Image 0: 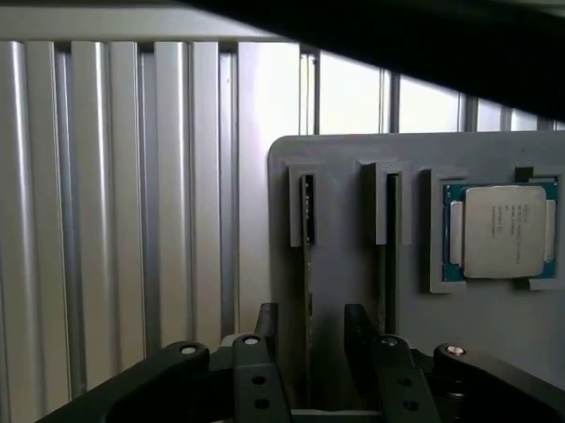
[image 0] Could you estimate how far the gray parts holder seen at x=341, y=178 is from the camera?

177 mm

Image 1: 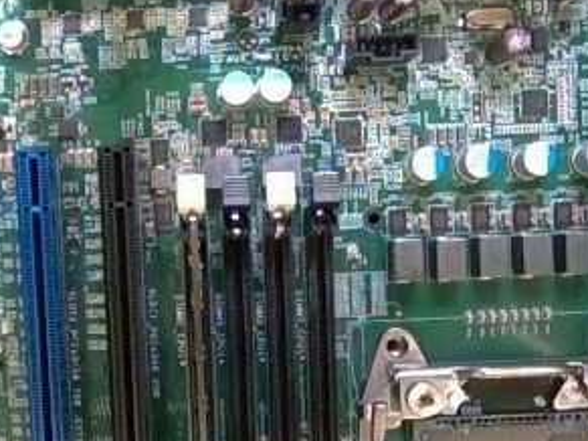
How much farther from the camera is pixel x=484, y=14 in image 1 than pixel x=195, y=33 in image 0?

33 mm

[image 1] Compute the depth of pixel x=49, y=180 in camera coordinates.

192 mm

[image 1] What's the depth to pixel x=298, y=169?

203 mm

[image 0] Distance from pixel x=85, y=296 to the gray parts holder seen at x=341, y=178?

143 mm

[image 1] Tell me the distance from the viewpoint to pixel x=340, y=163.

208 mm

